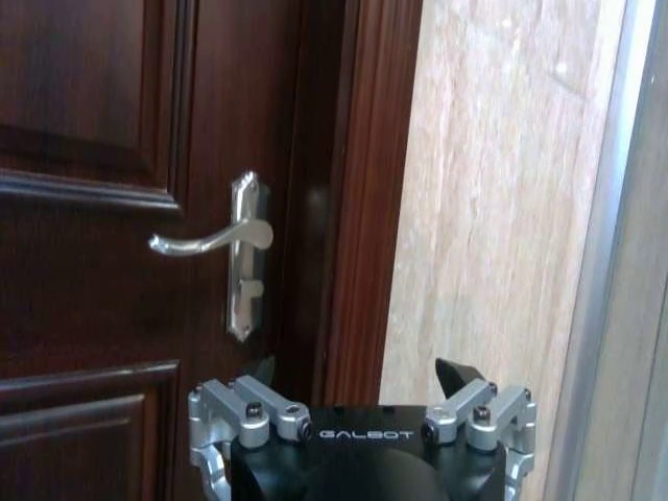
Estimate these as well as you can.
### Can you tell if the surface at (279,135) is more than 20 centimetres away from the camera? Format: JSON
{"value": true}

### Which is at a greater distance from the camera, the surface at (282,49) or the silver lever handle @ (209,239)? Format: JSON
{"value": "surface at (282,49)"}

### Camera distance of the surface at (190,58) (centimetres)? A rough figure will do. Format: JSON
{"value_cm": 36}

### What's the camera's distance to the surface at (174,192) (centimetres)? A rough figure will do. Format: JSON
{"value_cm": 37}

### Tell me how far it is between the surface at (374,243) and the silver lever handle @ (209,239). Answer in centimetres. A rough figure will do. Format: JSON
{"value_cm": 17}

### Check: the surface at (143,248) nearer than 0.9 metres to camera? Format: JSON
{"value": true}

